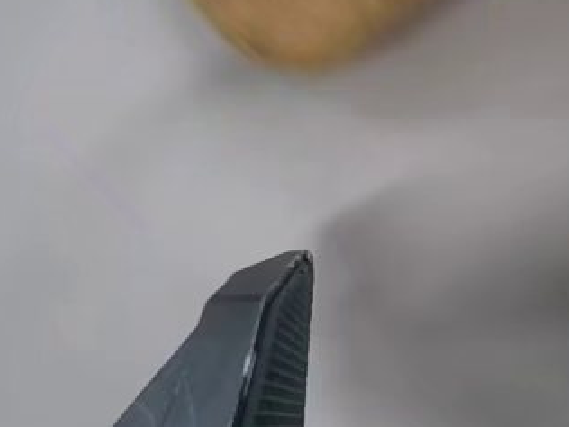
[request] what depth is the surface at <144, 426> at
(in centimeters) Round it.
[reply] 7 cm
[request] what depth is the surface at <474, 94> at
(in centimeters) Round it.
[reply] 11 cm
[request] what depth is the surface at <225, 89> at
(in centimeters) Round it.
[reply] 12 cm
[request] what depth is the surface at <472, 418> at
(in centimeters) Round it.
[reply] 10 cm
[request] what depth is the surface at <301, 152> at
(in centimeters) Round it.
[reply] 12 cm
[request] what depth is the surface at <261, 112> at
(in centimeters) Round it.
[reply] 12 cm
